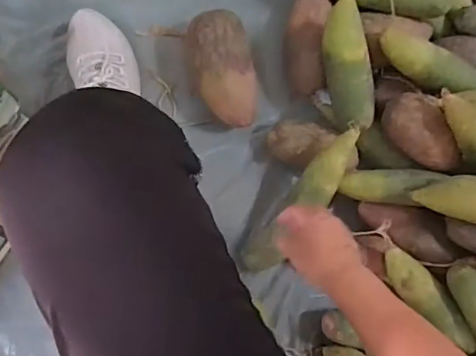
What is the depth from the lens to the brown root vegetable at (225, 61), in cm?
66.8
